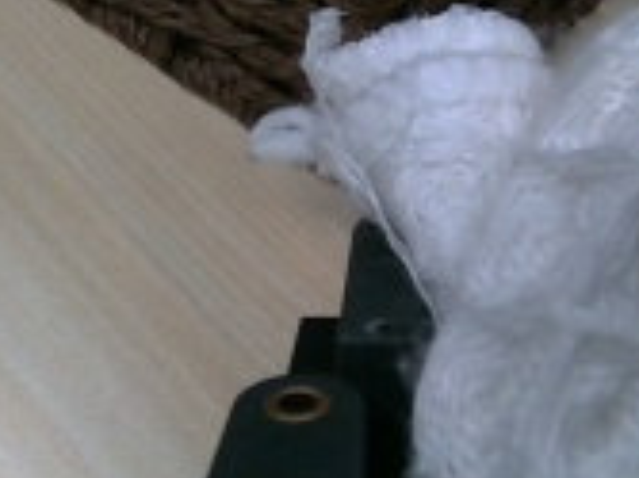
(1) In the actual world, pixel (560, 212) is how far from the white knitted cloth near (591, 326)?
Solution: 1.0 cm
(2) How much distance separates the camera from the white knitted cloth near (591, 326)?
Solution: 6.8 cm
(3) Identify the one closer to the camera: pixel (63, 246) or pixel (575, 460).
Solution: pixel (575, 460)
